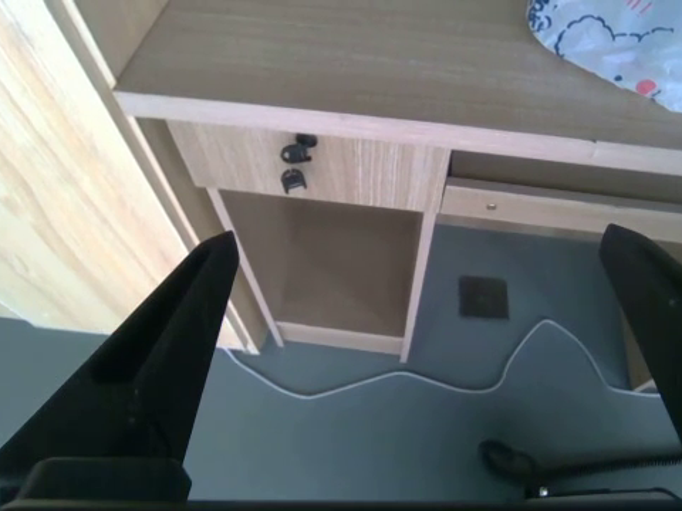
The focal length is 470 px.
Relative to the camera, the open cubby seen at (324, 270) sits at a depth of 105 cm.
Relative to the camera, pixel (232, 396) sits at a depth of 105 cm.
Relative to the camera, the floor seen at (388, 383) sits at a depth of 104 cm.
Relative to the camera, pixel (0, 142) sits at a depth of 55 cm.
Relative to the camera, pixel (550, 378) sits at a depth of 103 cm.
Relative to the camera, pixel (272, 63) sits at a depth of 48 cm.
